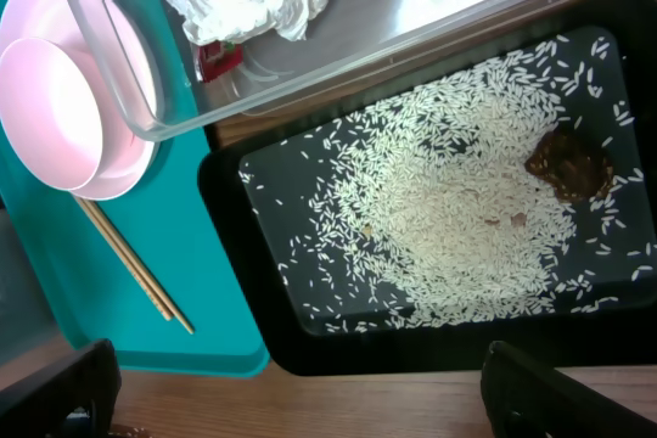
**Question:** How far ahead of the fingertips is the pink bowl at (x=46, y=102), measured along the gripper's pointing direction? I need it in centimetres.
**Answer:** The approach depth from the fingertips to the pink bowl at (x=46, y=102) is about 30.4 cm.

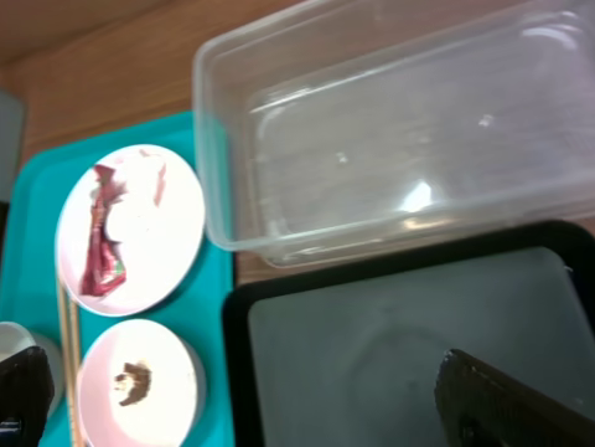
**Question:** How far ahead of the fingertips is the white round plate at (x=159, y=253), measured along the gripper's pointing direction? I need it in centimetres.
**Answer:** The approach depth from the fingertips to the white round plate at (x=159, y=253) is about 29.1 cm.

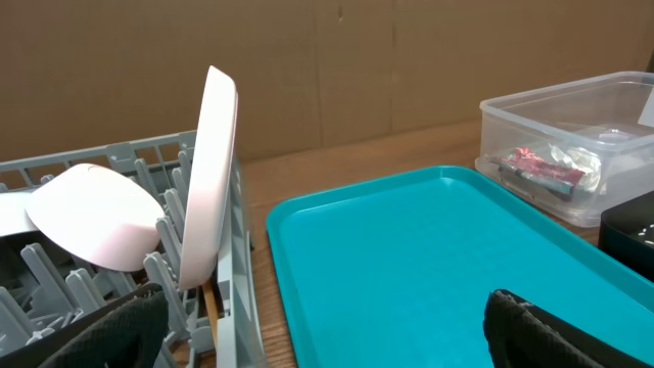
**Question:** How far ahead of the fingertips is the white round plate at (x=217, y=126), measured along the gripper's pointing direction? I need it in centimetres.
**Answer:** The approach depth from the fingertips to the white round plate at (x=217, y=126) is about 13.2 cm.

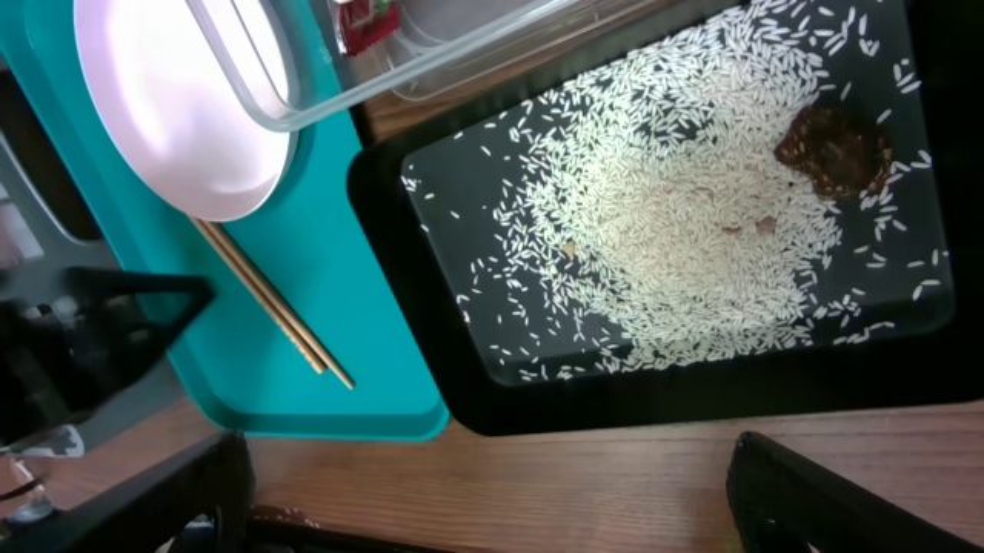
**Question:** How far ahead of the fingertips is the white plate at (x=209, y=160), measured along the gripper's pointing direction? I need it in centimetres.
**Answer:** The approach depth from the fingertips to the white plate at (x=209, y=160) is about 28.7 cm.

